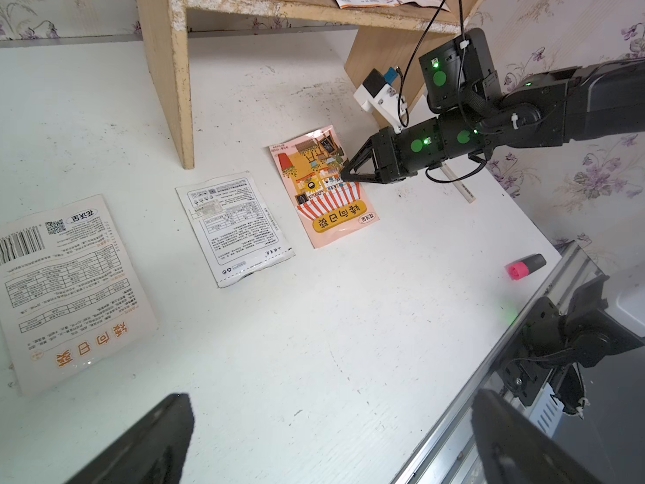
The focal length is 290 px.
<question>If I'm looking through this camera, how far away is the surface at (454, 335)?
(1) 17.3 inches
(2) 26.1 inches</question>
<answer>(1)</answer>
<question>If I'm looking through this camera, how far away is the surface at (433, 416)?
(1) 7.7 inches
(2) 28.7 inches
(3) 14.8 inches
(4) 55.4 inches</question>
<answer>(3)</answer>
<question>If I'm looking through this camera, how far away is the surface at (395, 103)?
(1) 15.9 inches
(2) 34.6 inches</question>
<answer>(1)</answer>
<question>If I'm looking through this camera, how far away is the surface at (277, 180)?
(1) 9.9 inches
(2) 18.2 inches</question>
<answer>(2)</answer>
<question>If I'm looking through this camera, how far away is the surface at (146, 357)?
(1) 4.7 inches
(2) 7.6 inches
(3) 19.6 inches
(4) 12.2 inches</question>
<answer>(4)</answer>
<question>If I'm looking through this camera, how far away is the surface at (499, 103)?
(1) 5.7 inches
(2) 26.6 inches
(3) 12.3 inches</question>
<answer>(3)</answer>
